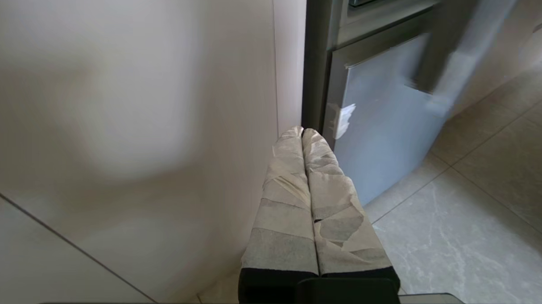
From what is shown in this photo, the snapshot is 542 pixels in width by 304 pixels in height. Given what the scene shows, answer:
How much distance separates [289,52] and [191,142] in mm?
246

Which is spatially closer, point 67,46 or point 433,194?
point 67,46

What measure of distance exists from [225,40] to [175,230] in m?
0.465

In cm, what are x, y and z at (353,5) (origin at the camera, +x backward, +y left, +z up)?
(-53.9, -15.1, 27.1)

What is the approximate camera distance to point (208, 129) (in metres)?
0.549

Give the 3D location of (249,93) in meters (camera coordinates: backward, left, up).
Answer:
(-0.552, 0.041, 0.111)

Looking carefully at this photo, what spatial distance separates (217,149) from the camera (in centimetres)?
60.2

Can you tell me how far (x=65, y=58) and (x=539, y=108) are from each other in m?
2.078

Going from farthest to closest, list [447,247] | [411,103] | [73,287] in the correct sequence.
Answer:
[447,247] → [411,103] → [73,287]

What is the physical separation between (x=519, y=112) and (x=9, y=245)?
2.070 metres

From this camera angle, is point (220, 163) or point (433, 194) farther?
point (433, 194)

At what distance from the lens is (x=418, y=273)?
1064 millimetres

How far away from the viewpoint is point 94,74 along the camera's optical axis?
37.6 cm

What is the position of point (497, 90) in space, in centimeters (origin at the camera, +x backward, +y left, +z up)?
(-163.9, -128.2, 34.9)

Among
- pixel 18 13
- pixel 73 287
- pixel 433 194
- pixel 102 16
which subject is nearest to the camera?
pixel 18 13

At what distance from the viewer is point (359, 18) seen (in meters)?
0.563

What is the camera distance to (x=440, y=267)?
107.5 cm

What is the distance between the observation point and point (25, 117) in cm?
36.4

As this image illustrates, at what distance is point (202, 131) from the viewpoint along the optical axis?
0.547 m

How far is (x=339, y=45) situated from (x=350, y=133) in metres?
0.215

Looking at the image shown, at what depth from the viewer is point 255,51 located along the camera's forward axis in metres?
0.497

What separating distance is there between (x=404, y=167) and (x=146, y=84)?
3.416 ft
